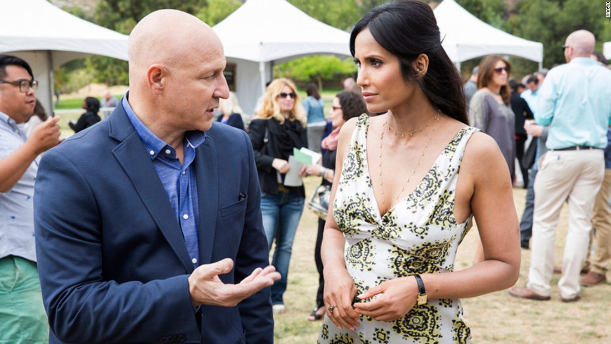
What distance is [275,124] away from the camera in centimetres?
583

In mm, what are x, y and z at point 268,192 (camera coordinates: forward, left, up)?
(5602, 332, -182)

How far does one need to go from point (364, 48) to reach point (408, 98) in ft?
0.79

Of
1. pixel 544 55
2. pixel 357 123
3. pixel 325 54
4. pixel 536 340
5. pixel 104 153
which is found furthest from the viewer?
pixel 544 55

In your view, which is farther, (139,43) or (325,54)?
(325,54)

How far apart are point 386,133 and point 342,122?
2931mm

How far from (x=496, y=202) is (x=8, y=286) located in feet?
7.69

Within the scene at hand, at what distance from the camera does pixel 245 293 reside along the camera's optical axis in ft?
5.56

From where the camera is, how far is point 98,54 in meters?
7.30

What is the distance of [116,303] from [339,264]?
36.7 inches

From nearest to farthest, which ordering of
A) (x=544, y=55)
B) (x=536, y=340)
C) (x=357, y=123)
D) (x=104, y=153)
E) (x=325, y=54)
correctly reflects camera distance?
(x=104, y=153), (x=357, y=123), (x=536, y=340), (x=325, y=54), (x=544, y=55)

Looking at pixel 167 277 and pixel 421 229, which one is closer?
pixel 167 277

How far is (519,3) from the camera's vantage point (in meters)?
62.8

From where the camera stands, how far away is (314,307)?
5.88 metres

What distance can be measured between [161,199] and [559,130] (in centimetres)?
484

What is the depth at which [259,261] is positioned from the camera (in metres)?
2.22

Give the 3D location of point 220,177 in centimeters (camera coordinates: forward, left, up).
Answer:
(201, 27, -2)

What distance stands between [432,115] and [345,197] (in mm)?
448

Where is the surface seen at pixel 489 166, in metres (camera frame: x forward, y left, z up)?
(2.18, -0.63, 0.02)

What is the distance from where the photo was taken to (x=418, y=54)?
7.27 ft

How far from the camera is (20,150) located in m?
3.06

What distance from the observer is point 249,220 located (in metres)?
2.19

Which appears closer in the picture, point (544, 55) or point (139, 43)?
point (139, 43)
